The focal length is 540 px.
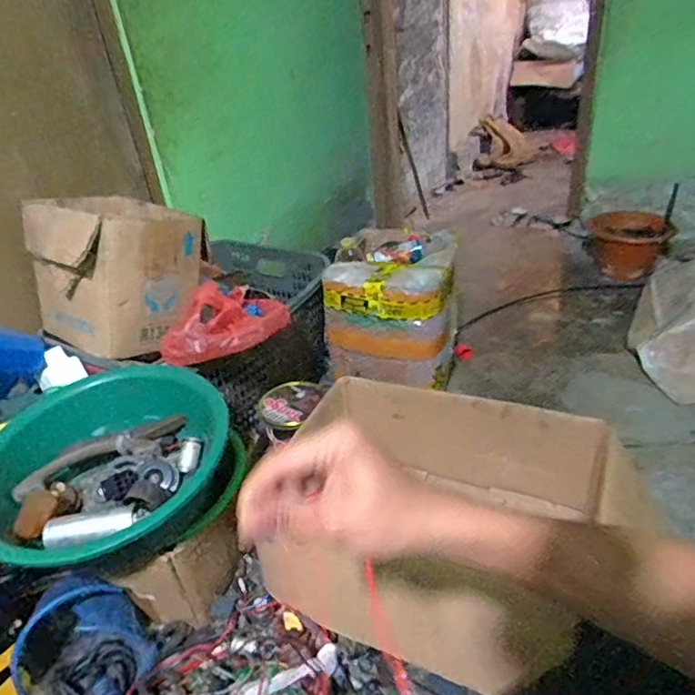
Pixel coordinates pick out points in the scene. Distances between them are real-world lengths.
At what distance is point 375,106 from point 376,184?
24.3 centimetres

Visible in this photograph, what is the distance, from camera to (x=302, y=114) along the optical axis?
1723 mm

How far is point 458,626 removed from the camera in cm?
70.1

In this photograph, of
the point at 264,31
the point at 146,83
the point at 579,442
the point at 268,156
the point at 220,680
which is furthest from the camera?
the point at 268,156

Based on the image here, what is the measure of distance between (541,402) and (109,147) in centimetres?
117.2

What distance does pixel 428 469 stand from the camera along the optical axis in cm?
110.9

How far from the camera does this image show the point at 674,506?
36.79 inches

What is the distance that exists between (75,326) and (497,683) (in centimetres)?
89.8

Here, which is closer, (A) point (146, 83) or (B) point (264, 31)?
(A) point (146, 83)

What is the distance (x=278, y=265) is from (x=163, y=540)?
0.800 metres

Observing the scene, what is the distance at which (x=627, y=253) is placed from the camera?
1651 millimetres

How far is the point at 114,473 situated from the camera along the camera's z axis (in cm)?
85.0

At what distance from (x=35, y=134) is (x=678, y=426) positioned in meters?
1.421

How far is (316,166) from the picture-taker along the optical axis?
1809mm

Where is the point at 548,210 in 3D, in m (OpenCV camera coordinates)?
(0.927, -0.632, 2.500)

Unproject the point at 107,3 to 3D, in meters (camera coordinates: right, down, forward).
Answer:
(-0.504, -0.724, 1.137)

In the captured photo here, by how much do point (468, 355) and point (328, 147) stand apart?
844mm

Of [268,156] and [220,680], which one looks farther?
[268,156]

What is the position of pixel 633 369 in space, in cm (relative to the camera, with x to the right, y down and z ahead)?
(67.9, 5.3, 128.4)

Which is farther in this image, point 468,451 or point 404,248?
point 404,248

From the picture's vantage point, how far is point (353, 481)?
313 mm

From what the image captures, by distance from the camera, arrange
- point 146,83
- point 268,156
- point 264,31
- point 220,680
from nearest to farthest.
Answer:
point 220,680 → point 146,83 → point 264,31 → point 268,156

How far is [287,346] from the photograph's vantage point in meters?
1.270
